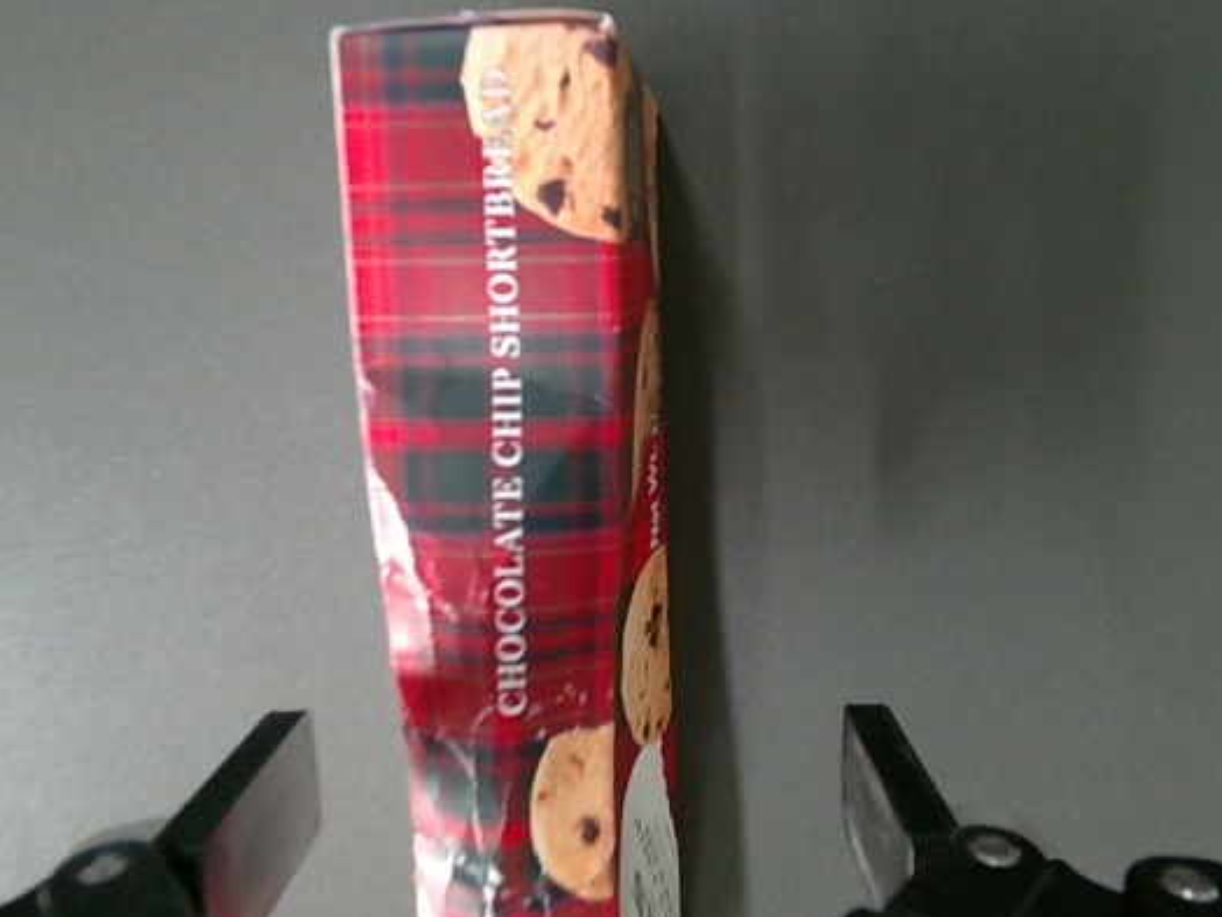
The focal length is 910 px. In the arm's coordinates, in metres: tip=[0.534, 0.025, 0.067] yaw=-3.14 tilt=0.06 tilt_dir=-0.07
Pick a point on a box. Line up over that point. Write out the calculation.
Box: at (500, 129)
Spot straight below the gripper: (572, 710)
Error right in the image ≈ -0.004 m
Error up in the image ≈ 0.098 m
Image right, in the arm's axes = (cos(yaw), sin(yaw)) = (cos(-3.14), sin(-3.14)) = (-1.000, -0.002)
Image up, in the arm's axes = (-sin(yaw), cos(yaw)) = (0.002, -1.000)
Move = error right × image right + error up × image up = -0.004 × (-1.000, -0.002) + 0.098 × (0.002, -1.000) = (0.004, -0.098) m
Goal = tip + move = (0.534, 0.025) + (0.004, -0.098) = (0.538, -0.073) m
Length of the move = √(0.004² + (-0.098)²) = 0.098 m
Lined up before the move (within 0.02 m)? 0.098 ≥ 0.02, so no
